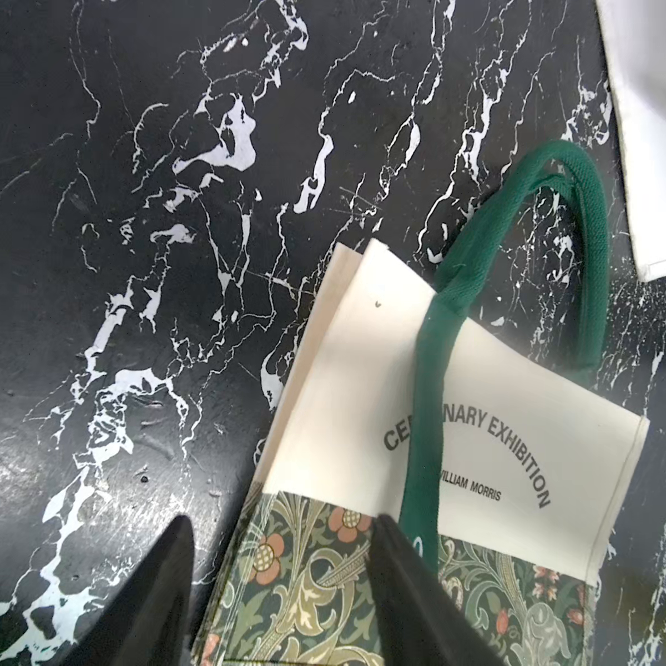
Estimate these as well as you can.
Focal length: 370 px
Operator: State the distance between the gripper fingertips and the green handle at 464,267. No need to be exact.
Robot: About 21 centimeters
